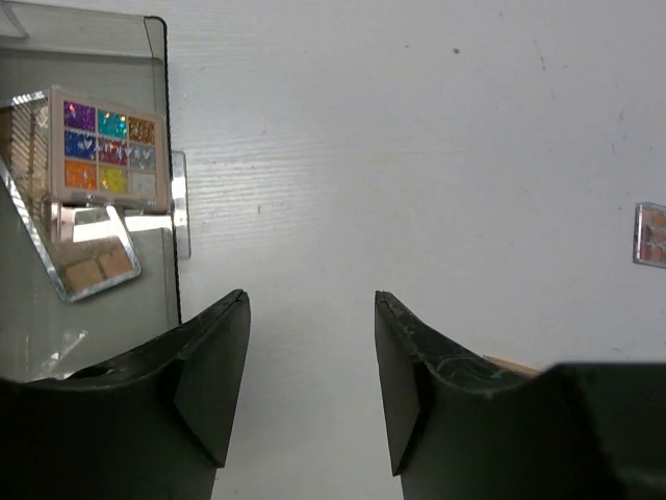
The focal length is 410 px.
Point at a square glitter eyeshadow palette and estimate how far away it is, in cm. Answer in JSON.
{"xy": [109, 155], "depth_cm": 26.2}
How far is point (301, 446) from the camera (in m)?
0.335
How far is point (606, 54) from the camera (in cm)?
46.7
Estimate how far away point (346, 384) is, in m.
0.350
